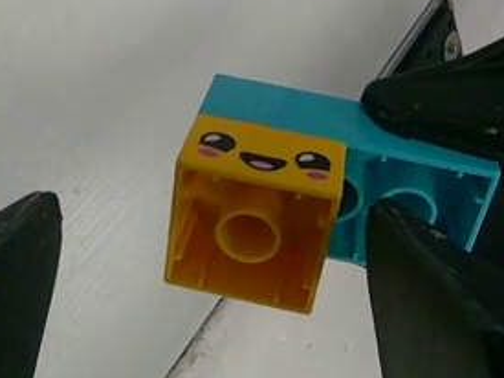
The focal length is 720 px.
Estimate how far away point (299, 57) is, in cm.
47.9
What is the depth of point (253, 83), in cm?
16.0
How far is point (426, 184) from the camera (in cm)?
14.9
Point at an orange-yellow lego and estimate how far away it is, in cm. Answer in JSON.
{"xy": [255, 191], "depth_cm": 13.5}
